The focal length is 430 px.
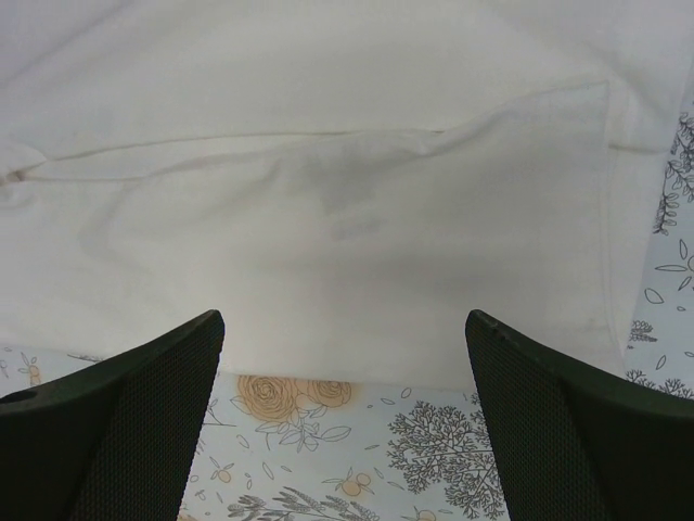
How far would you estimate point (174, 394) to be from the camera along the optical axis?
107 mm

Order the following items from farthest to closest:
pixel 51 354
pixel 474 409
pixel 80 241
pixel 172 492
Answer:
pixel 51 354 → pixel 80 241 → pixel 474 409 → pixel 172 492

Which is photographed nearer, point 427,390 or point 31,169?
point 427,390

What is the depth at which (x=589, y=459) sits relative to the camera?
73mm

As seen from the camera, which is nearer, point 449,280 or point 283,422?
point 449,280

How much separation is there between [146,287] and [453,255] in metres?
0.190

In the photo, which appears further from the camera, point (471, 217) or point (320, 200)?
point (320, 200)

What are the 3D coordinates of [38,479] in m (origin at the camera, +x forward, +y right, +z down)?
(0.062, -0.046, 0.032)

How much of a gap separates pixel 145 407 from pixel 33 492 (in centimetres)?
3.0

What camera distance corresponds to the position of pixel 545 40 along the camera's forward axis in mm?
181

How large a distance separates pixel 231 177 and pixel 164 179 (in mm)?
45

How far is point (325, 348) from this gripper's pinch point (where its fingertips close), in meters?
0.097

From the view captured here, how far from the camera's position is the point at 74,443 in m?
0.069

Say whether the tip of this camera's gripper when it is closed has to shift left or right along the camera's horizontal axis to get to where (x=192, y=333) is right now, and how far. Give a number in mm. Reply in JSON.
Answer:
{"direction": "left", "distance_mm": 43}

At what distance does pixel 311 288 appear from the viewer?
0.777 feet

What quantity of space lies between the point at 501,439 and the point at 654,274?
0.415 feet

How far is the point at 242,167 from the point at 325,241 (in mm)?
62

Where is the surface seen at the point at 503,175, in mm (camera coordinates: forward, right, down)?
(197, 73, -42)

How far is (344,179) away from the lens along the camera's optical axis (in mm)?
219

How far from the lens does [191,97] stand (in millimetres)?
235

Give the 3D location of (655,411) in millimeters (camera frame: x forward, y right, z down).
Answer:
(63, 46, 22)

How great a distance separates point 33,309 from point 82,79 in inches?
6.56

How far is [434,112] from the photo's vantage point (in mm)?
200

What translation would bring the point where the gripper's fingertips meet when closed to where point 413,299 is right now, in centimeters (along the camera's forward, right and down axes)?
(7.2, 3.6, -0.2)

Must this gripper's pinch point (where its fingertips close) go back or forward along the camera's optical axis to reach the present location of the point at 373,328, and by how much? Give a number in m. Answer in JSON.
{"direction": "forward", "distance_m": 0.082}

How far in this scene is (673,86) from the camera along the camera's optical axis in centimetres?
17.2

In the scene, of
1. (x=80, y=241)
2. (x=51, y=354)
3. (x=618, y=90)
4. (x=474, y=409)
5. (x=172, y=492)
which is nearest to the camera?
(x=172, y=492)
